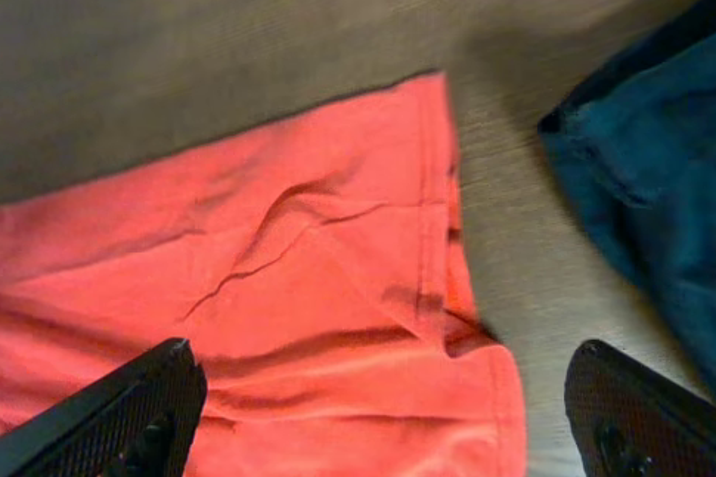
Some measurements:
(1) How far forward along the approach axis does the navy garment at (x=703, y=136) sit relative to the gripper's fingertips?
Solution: 10.6 cm forward.
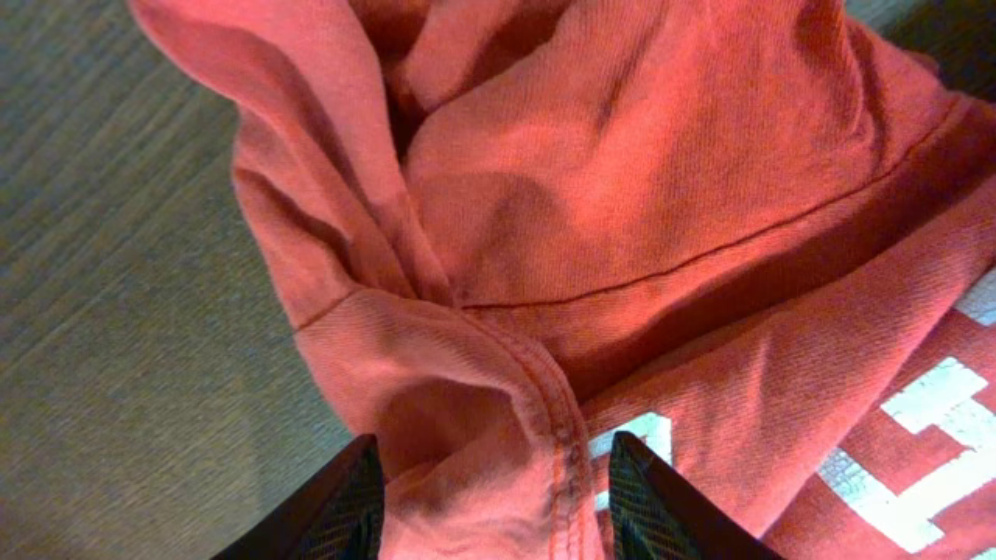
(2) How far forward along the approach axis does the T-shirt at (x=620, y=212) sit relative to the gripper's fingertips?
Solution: 3.4 cm forward.
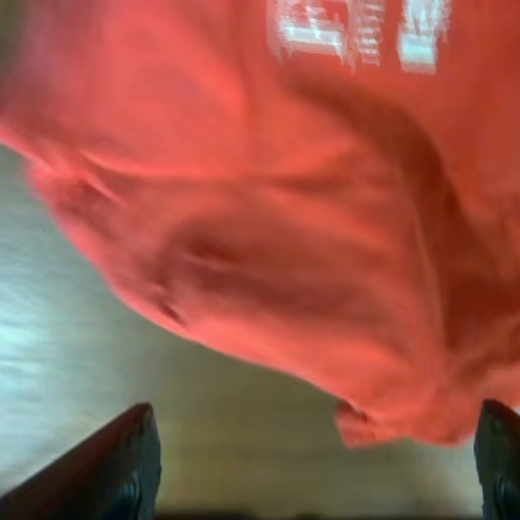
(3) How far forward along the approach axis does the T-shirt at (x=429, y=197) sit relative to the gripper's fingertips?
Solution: 13.5 cm forward.
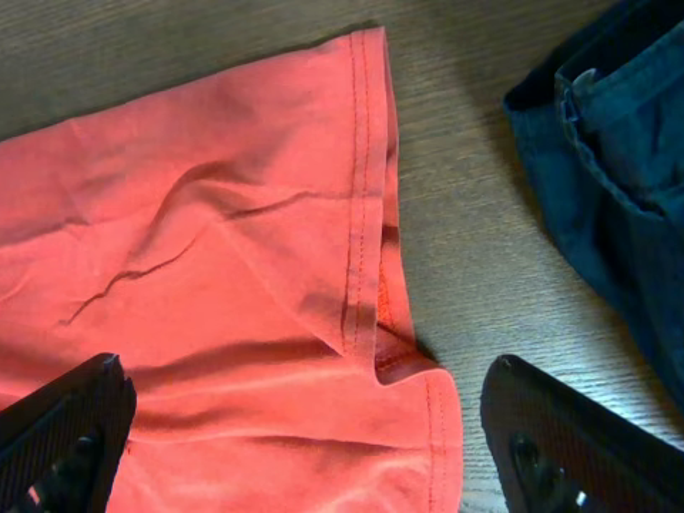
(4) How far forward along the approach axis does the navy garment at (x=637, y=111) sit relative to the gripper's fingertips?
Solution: 5.3 cm forward.
